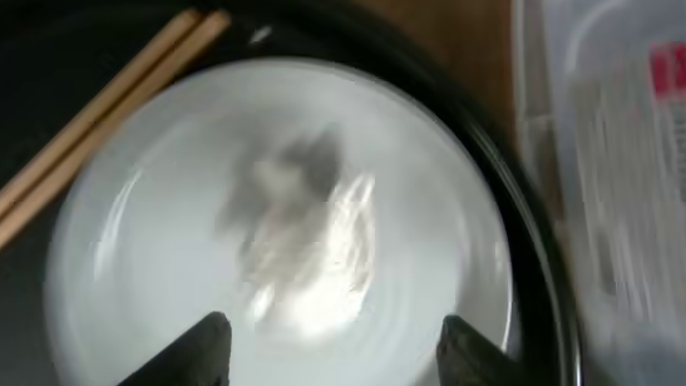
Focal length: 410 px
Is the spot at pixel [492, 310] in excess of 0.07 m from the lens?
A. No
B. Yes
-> B
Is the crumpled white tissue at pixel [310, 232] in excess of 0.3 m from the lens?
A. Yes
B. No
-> B
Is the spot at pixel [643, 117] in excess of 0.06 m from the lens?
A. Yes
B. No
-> A
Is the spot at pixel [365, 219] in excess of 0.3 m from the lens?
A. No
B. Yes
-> A
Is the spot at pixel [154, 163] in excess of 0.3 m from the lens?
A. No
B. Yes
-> A
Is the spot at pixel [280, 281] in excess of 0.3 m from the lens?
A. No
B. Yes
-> A
